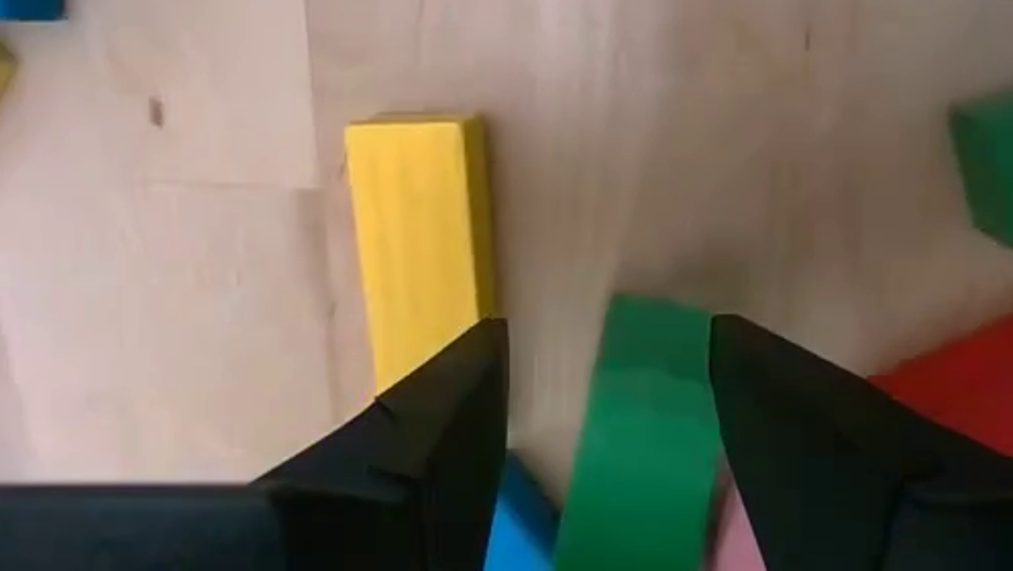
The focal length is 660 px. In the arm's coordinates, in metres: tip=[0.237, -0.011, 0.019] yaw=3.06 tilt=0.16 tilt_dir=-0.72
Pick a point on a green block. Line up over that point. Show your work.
Green block: pixel (641, 421)
Spot straight below the gripper: (611, 317)
Error right in the picture ≈ 0.006 m
Error up in the picture ≈ -0.015 m
Picture right, in the arm's axes = (cos(yaw), sin(yaw)) = (cos(3.06), sin(3.06)) = (-0.997, 0.082)
Picture up, in the arm's axes = (-sin(yaw), cos(yaw)) = (-0.082, -0.997)
Move = error right × picture right + error up × picture up = 0.006 × (-0.997, 0.082) + (-0.015) × (-0.082, -0.997) = (-0.005, 0.015) m
Target = tip + move = (0.237, -0.011) + (-0.005, 0.015) = (0.232, 0.004) m
Distance to move = √((-0.005)² + 0.015²) = 0.016 m
Already lined up (within 0.02 m)? 0.016 < 0.02, so yes
